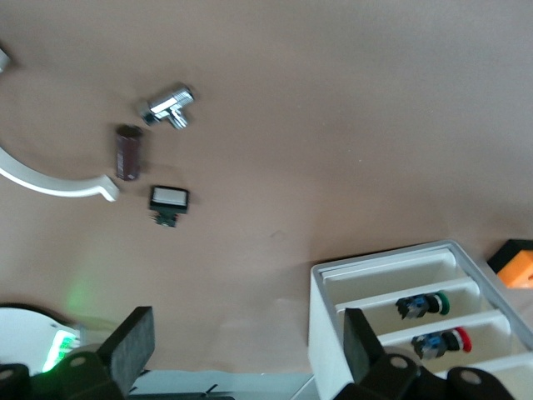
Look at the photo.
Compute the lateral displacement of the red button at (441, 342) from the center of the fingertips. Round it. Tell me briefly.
Taken left-right from the claw, the red button at (441, 342) is located 11in to the right.
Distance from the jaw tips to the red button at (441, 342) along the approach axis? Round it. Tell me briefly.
The gripper's remaining advance to be level with the red button at (441, 342) is 12in.
